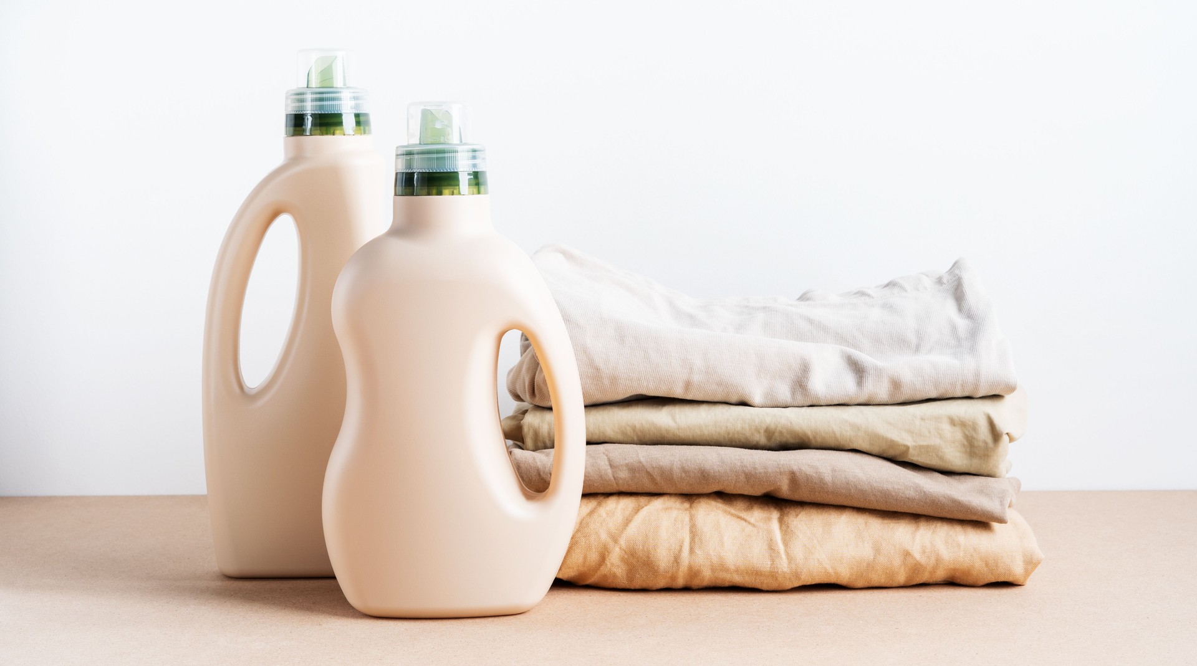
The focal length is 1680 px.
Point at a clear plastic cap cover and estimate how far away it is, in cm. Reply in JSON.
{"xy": [438, 140], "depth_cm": 86.8}
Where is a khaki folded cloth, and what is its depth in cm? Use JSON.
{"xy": [808, 428], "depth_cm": 92.6}
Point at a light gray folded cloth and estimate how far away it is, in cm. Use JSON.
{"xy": [770, 342], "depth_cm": 94.3}
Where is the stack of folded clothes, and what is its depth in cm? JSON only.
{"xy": [780, 433], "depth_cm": 92.9}
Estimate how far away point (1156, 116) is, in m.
1.22
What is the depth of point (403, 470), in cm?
85.3
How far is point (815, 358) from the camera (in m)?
0.94
